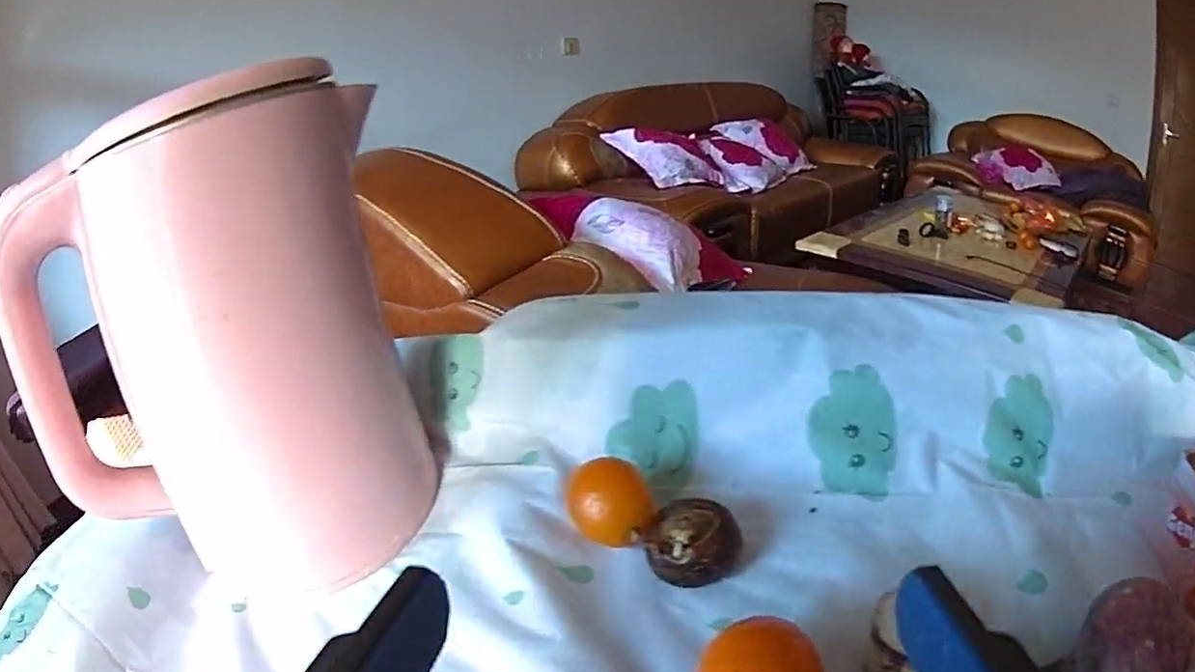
**Question:** how wide is the dark wrinkled fruit at (694, 541), more than 6 cm?
A) No
B) Yes
**Answer:** A)

**Question:** Camera-to-pink kettle range?
A) 58.9 cm
B) 14.2 cm
C) 7.0 cm
D) 29.0 cm
**Answer:** B)

**Question:** Depth reading at the purple round fruit at (1133, 650)?
A) 3.1 cm
B) 28.2 cm
C) 6.5 cm
D) 13.5 cm
**Answer:** D)

**Question:** The dark wrinkled fruit at (694, 541) to the pink kettle at (206, 210), how far?
A) 46.1 cm
B) 4.7 cm
C) 10.1 cm
D) 21.5 cm
**Answer:** D)

